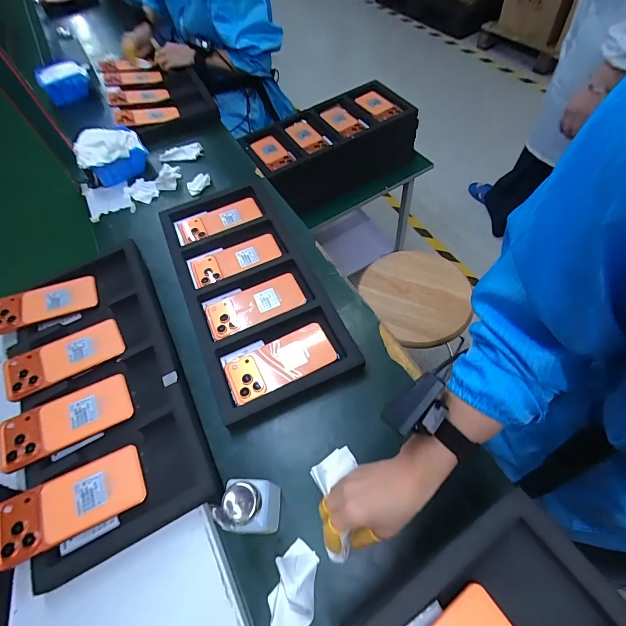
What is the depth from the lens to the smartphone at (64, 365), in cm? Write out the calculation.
Opposite edges: (5, 384), (121, 336)
Physical size across the line of sight ~ 20.1 cm
Size in pixels = sqrt((121 - 5)**2 + (384 - 336)**2) = 126 px
Focal length ~ 360 px
Distance from the camera = focal length * physical size / size in pixels = 360 * 20.1 / 126 = 57.4 cm
